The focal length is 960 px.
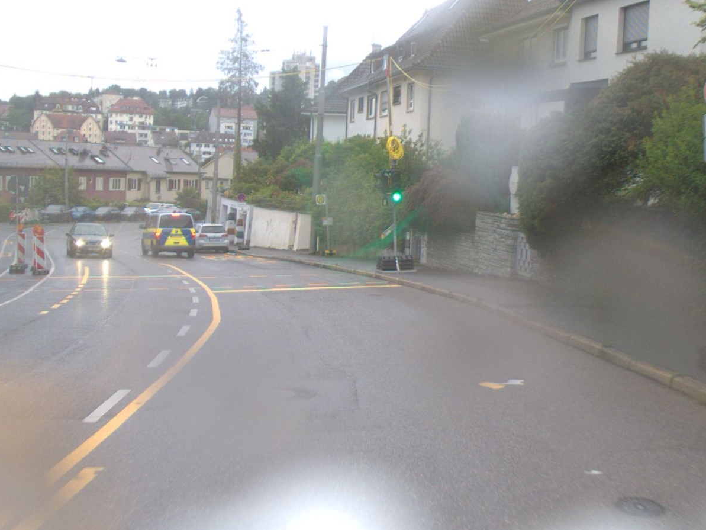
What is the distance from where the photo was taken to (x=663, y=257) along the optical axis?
54.3 ft

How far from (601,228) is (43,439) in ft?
48.0

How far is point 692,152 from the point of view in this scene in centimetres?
1480

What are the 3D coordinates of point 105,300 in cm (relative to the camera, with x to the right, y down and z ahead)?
(-535, 73, 2107)

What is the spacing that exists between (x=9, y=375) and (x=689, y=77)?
13593 millimetres

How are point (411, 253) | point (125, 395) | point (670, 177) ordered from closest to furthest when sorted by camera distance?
point (125, 395) < point (670, 177) < point (411, 253)

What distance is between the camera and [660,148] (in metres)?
16.5

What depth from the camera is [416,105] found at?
48.8 metres

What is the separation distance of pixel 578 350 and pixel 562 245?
944cm

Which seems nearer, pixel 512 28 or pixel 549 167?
pixel 549 167

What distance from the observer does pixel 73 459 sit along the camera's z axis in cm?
652

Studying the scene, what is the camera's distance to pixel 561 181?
19.5 metres

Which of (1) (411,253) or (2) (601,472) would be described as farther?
(1) (411,253)

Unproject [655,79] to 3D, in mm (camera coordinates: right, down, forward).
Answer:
(5975, -3496, 18449)

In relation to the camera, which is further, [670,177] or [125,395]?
[670,177]

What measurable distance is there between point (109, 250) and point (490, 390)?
35971 millimetres

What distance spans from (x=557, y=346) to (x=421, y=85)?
36.8m

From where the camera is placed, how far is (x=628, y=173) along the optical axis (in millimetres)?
18136

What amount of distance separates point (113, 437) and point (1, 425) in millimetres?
1096

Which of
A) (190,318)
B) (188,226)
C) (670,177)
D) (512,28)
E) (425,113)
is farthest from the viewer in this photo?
(425,113)

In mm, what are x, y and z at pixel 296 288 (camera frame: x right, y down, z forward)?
(-1389, 558, 23775)

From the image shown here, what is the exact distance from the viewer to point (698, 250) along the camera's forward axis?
50.7 ft

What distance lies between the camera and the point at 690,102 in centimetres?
1638
